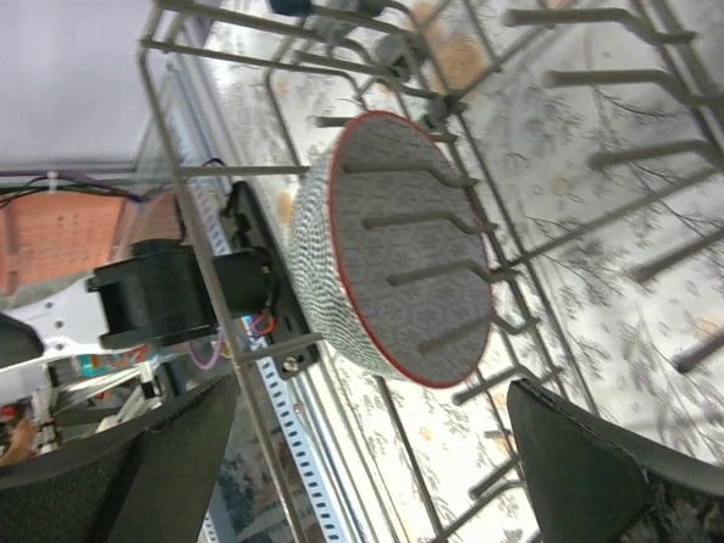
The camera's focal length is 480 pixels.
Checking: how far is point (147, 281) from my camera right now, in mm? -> ~367 millimetres.
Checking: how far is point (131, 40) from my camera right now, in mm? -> ~572 millimetres.
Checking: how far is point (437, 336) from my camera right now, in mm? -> ~183 millimetres.
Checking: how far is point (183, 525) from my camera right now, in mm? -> ~109 millimetres.
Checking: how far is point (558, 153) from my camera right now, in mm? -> ~249 millimetres.
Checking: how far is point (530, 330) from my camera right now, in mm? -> ~281 millimetres.
